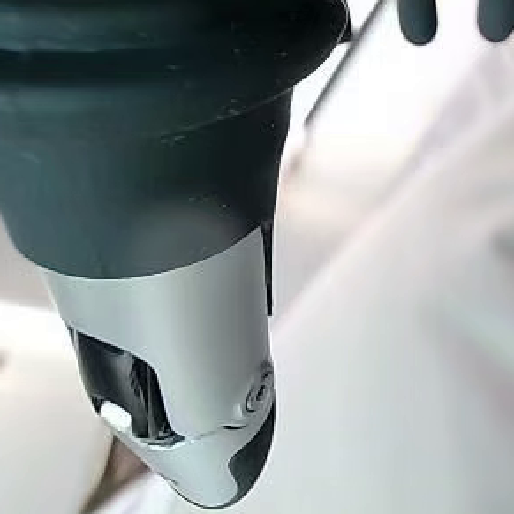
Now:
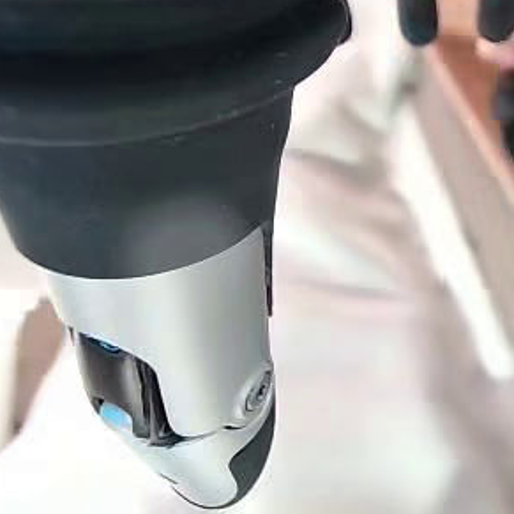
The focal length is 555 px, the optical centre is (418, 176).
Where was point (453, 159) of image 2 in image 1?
out of view
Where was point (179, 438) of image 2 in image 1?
on the gripper
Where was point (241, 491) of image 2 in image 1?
on the gripper
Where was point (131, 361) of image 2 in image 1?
on the gripper
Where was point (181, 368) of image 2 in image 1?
on the gripper
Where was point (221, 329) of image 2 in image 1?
on the gripper
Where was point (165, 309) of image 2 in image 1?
on the gripper
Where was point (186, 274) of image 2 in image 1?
on the gripper
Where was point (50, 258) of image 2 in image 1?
on the gripper
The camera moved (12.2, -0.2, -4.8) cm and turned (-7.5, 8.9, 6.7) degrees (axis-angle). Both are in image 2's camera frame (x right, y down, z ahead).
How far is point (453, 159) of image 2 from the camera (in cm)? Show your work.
In image 1: out of view, so can't triangulate
Depth by eye: about 53.5 cm
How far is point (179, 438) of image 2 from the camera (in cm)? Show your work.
In image 1: it moves with the camera, so can't triangulate
Depth by eye: about 7.9 cm
